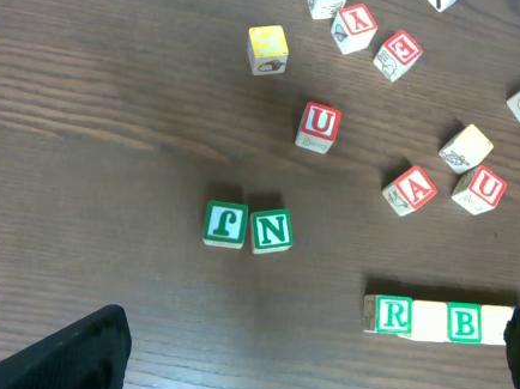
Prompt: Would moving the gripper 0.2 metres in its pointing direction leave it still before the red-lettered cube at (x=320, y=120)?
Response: Yes

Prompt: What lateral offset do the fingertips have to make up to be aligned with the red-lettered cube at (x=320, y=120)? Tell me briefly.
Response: 0.006 metres right.

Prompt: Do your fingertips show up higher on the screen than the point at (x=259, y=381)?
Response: Yes.

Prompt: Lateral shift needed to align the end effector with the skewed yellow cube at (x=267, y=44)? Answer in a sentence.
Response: That's 0.040 metres left.

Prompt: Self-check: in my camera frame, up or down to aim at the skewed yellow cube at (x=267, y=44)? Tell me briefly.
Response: Up, as the camera sees it.

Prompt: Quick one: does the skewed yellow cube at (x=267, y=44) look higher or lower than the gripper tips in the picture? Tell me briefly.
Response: The skewed yellow cube at (x=267, y=44) is higher in the picture.

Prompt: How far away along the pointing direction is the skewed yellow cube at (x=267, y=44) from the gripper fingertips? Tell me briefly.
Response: Around 0.289 metres to go.

